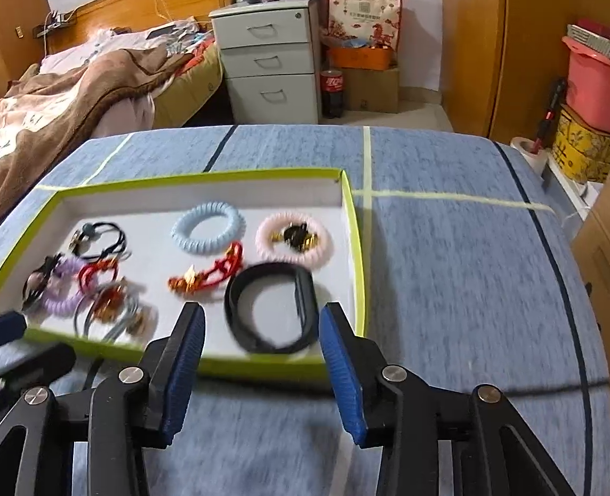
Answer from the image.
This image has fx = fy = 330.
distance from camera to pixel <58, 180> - 32.8 centimetres
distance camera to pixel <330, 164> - 29.9 centimetres
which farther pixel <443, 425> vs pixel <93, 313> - pixel <93, 313>
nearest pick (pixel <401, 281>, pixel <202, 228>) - pixel <401, 281>
